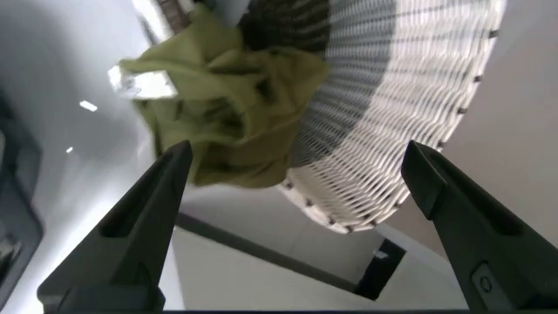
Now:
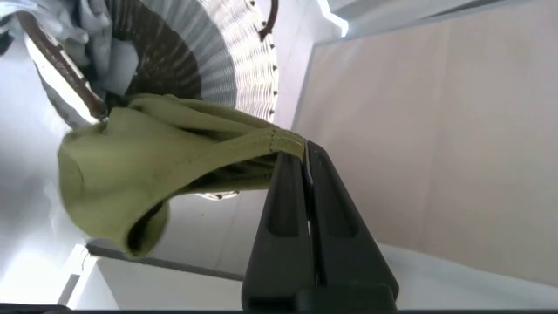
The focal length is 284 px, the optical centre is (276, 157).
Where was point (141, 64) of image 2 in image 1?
[254, 1]
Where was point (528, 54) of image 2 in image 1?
out of view
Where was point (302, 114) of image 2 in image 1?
hidden
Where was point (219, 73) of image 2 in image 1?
[364, 27]
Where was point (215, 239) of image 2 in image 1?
[293, 222]
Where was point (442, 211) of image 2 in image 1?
out of view
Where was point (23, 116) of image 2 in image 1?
[116, 47]
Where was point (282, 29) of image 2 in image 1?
out of view
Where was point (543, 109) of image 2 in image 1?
out of view
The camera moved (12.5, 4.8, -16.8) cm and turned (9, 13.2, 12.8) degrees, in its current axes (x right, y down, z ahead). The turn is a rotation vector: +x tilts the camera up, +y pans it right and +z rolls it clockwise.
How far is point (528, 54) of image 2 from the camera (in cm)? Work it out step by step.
Same point in image 1: out of view, so can't triangulate
Depth ≈ 73.6 cm
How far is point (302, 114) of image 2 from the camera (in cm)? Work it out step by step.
Same point in image 1: hidden, so can't triangulate
Depth ≈ 117.1 cm
